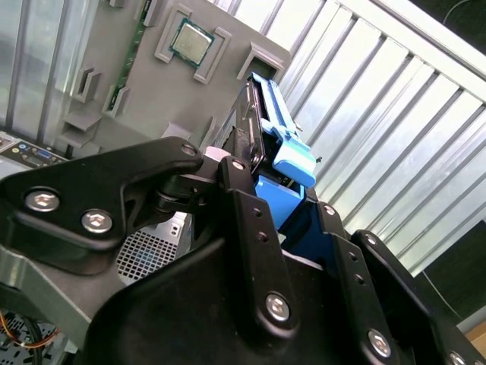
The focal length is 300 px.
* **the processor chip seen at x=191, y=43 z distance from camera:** 0.318 m
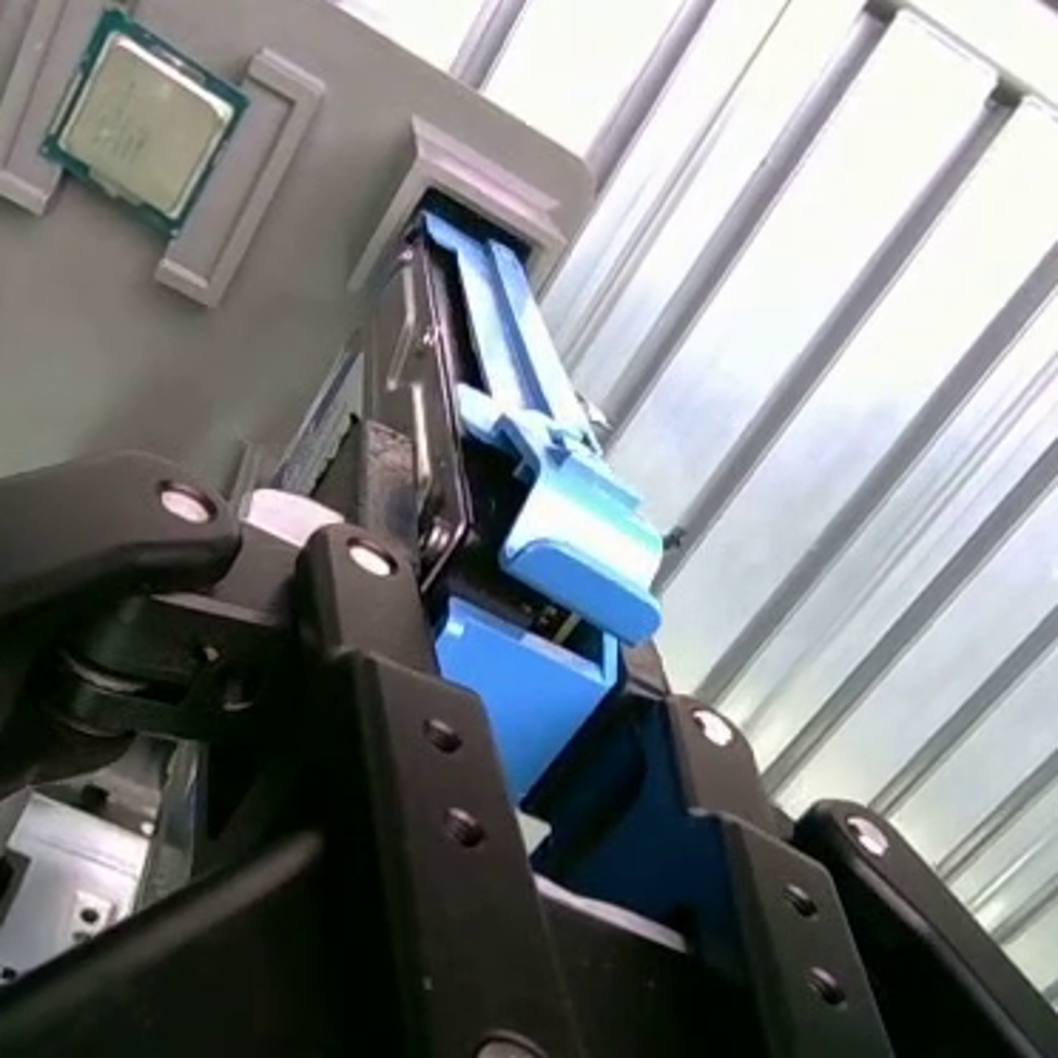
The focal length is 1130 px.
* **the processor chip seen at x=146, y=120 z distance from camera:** 0.261 m
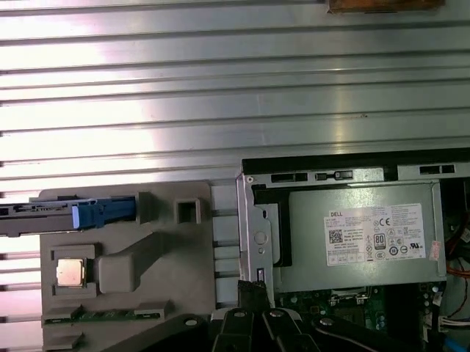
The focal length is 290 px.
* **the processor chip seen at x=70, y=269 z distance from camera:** 0.352 m
